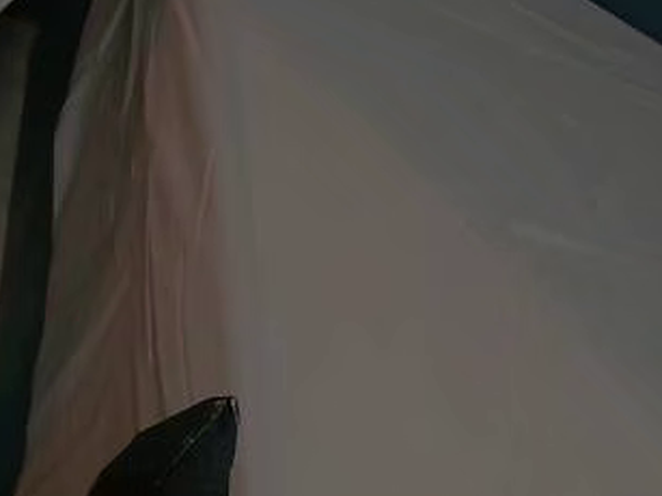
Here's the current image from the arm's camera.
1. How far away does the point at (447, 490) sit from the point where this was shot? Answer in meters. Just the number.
0.499
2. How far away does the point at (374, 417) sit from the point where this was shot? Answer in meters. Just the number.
0.502
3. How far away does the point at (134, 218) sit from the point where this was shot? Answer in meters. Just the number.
0.574
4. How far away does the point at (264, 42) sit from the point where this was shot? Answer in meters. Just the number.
0.641
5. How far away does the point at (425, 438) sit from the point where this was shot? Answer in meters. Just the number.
0.514
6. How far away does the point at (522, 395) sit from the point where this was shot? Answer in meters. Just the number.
0.583
